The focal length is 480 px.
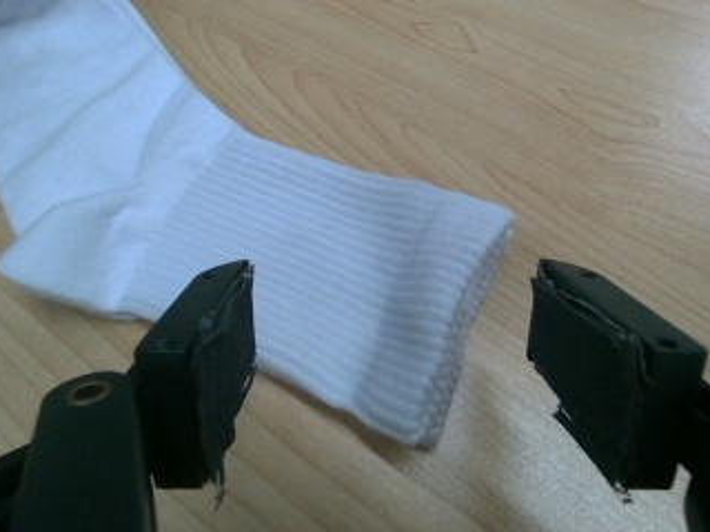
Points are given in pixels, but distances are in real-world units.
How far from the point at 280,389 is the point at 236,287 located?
0.207ft

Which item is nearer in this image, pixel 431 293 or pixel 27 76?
pixel 431 293

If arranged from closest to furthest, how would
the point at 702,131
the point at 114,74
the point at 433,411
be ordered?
the point at 433,411 → the point at 702,131 → the point at 114,74

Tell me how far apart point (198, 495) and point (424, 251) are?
0.296ft

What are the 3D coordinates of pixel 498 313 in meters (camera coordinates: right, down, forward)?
(0.043, 0.014, 0.147)

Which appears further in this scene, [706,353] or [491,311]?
[491,311]

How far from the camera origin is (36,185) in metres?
0.17

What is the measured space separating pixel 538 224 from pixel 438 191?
0.04 meters

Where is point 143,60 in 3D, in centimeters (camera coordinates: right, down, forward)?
(-8.7, -8.4, 19.6)

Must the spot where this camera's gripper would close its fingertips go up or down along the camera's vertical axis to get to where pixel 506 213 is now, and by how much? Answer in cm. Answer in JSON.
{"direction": "up", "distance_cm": 2.1}

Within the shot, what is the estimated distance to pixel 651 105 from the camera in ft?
0.58

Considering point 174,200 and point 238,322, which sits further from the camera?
point 174,200

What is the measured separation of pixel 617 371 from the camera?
0.07m

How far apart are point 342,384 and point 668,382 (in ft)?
0.26

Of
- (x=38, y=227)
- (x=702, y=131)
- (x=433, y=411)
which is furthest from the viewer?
(x=702, y=131)

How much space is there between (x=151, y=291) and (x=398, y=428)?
0.09 metres

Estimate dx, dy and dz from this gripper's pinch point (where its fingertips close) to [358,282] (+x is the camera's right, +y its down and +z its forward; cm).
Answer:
(-0.7, -0.2, 3.0)

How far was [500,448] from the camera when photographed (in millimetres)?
130

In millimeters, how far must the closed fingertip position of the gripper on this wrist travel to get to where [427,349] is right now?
18

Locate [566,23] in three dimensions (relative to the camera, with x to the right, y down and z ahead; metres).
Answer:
(0.089, -0.102, 0.201)

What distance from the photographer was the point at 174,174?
6.53 inches

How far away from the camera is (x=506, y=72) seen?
19.1cm

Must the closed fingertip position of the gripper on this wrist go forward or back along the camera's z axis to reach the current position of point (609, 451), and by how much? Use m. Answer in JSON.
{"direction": "back", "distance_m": 0.036}

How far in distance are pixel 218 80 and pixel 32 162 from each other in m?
0.08

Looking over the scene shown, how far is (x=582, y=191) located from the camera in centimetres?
16.4

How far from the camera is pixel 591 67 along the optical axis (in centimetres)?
18.9

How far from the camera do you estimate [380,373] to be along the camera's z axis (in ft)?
0.41
